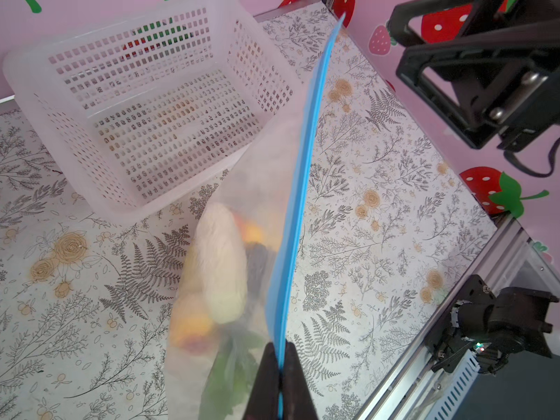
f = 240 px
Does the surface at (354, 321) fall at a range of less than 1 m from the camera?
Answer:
Yes.
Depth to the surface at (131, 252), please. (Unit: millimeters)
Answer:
368
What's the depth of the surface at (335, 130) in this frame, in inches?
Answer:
21.0
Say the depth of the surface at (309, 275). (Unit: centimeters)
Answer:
42.4
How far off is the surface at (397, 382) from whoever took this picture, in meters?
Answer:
0.404
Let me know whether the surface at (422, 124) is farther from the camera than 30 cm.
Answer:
Yes.
